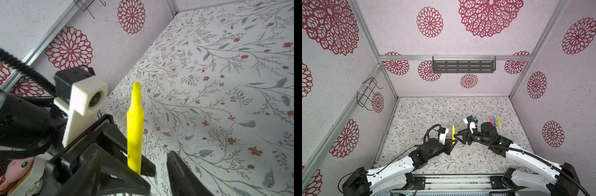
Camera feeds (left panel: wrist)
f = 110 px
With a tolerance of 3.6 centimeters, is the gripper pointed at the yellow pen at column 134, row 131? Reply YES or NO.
YES
